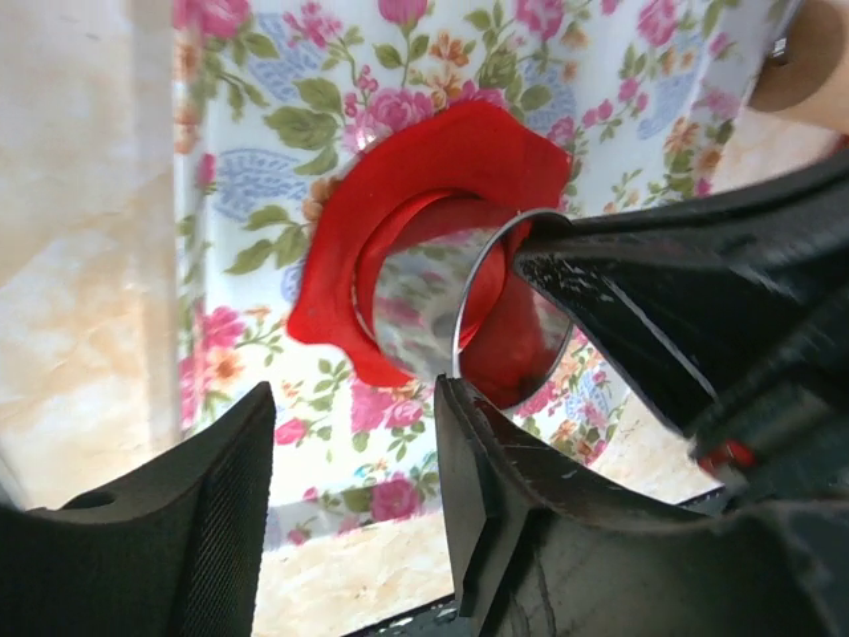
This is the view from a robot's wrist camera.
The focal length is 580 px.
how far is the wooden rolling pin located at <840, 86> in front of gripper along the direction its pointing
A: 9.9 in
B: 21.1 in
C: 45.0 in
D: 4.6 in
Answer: D
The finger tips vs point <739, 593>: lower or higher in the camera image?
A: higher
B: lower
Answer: A
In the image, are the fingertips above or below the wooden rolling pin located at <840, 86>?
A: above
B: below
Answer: B
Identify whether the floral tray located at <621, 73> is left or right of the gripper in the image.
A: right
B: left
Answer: A
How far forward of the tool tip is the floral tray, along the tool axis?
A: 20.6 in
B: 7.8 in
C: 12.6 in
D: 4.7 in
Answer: D
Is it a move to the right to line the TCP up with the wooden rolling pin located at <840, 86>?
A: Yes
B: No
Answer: A
